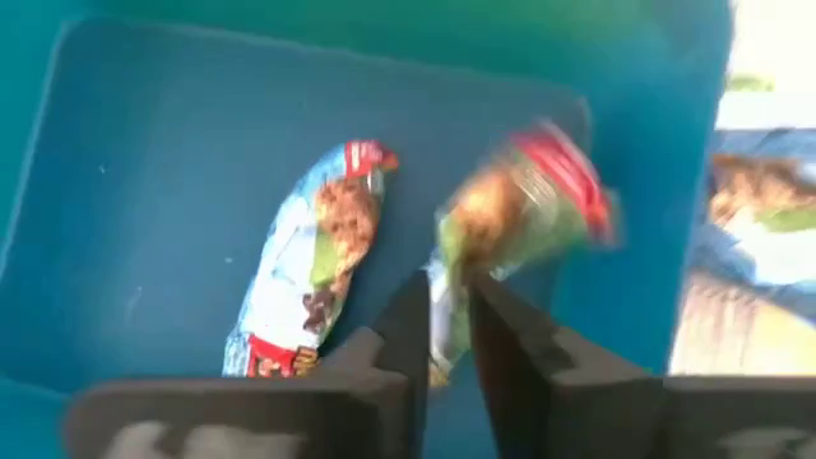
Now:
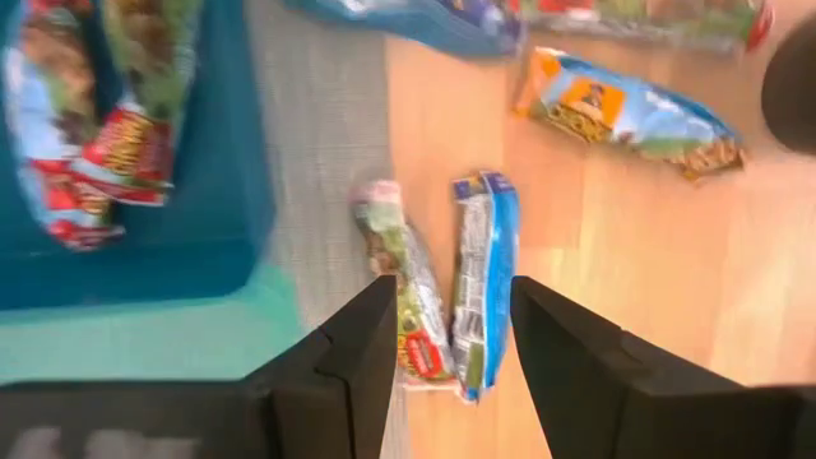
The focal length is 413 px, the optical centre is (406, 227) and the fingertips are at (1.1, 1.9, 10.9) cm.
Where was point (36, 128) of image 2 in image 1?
[275, 299]
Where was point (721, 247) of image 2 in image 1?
out of view
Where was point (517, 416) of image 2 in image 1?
out of view
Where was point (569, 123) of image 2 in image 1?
out of view
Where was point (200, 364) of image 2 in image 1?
out of view
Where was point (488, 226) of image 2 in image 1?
out of view
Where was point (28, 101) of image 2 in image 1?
[286, 267]
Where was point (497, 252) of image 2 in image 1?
out of view
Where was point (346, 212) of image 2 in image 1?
out of view
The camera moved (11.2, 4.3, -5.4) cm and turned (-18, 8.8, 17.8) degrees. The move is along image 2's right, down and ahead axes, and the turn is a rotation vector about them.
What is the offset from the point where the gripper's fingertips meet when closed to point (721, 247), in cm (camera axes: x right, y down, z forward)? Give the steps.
Match in image 1: out of view, so can't triangulate
Depth by eye ≈ 24.9 cm
Right of the camera ≈ 19.3 cm
Down from the camera ≈ 1.3 cm
Offset = (right, down, depth) − fingertips = (19.3, 1.3, 24.9) − (1.1, 1.9, 10.9) = (18.2, -0.6, 14.0) cm
Between the fingers? no
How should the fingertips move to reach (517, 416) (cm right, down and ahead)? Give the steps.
Match in image 1: out of view, so can't triangulate
Depth by eye ≈ 26.8 cm
Right of the camera = (x − centre x) × depth / focal length = (517 − 406) × 26.8 / 413 = 7.2 cm
Down from the camera = (y − centre y) × depth / focal length = (416 − 227) × 26.8 / 413 = 12.3 cm
Offset = (right, down, depth) − fingertips = (7.2, 12.3, 26.8) − (1.1, 1.9, 10.9) = (6.1, 10.4, 15.9) cm
Between the fingers? no
